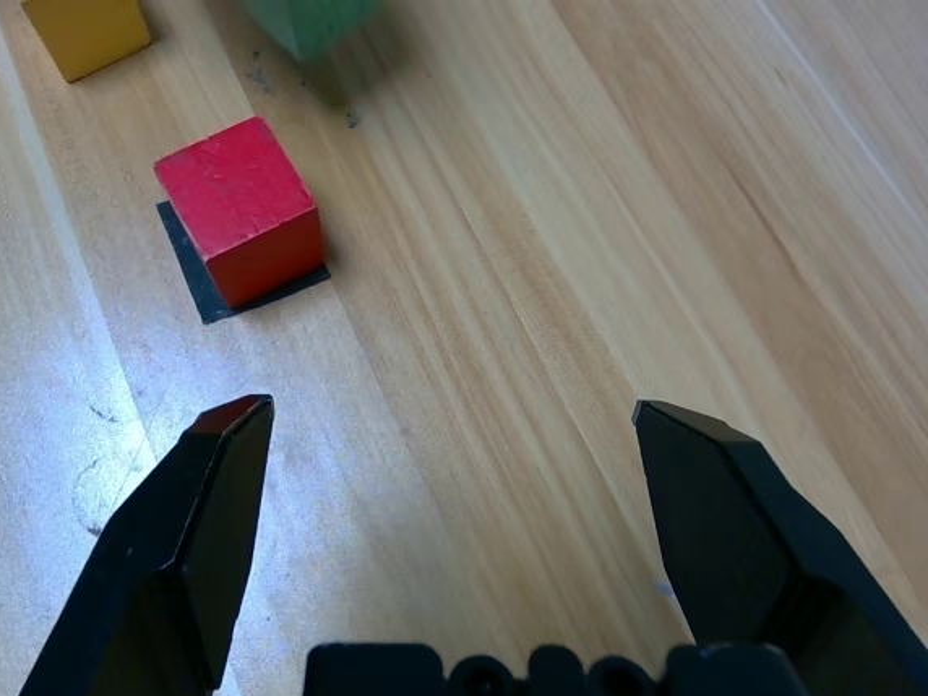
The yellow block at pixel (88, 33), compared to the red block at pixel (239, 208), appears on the left side in the image.
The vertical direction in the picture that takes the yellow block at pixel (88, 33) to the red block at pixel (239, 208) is down.
